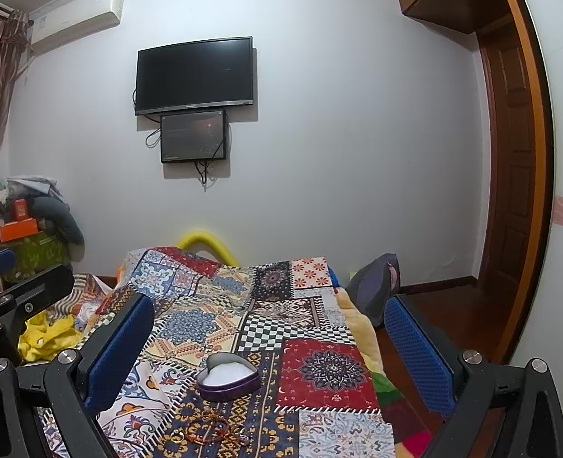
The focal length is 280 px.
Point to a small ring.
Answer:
(178, 436)

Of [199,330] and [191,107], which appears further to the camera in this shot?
[191,107]

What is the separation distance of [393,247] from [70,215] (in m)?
2.19

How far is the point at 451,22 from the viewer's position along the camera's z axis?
132.2 cm

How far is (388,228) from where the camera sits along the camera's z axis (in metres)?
1.73

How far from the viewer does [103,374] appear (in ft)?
0.22

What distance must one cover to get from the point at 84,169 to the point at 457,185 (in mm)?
2589

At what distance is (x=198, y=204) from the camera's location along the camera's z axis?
161.7 cm

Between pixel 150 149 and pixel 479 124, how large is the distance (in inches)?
91.41

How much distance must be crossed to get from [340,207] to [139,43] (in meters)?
1.69

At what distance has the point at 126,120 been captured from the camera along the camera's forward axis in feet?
4.79

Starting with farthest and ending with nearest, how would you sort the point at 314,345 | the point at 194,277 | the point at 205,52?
the point at 205,52
the point at 194,277
the point at 314,345

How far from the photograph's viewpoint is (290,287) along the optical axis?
90.5cm

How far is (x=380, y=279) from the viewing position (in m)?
1.51

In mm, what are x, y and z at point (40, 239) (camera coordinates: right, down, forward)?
(-1485, 83, 1256)

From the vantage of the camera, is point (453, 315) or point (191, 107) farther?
point (453, 315)

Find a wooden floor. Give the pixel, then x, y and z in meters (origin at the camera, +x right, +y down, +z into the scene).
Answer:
(447, 314), at (1.120, 0.579, 1.573)

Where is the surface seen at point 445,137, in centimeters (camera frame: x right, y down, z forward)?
(113.9, -61.6, 161.5)

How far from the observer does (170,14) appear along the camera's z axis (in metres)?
1.31
